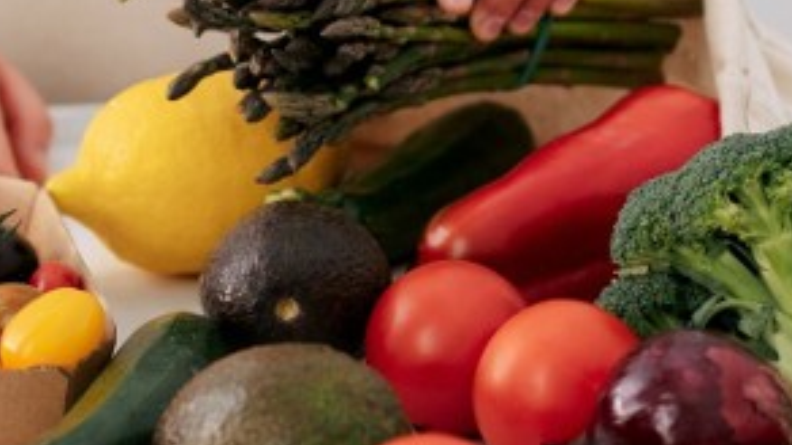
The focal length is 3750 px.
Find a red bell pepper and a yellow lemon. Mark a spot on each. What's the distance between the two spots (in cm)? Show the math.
Red bell pepper: pixel (573, 194), depth ≈ 136.9 cm
Yellow lemon: pixel (174, 172), depth ≈ 137.6 cm
Offset in the image plane ≈ 14.6 cm
Depth offset = 137.6 - 136.9 = 0.7 cm
Straight-line distance = sqrt(offset in the image plane^2 + depth offset^2) = sqrt(14.6^2 + 0.7^2) = 14.6 cm
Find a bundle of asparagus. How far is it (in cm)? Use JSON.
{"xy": [391, 28], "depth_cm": 137.5}
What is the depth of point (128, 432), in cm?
121.5
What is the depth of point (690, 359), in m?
1.19
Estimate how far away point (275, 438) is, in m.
1.18
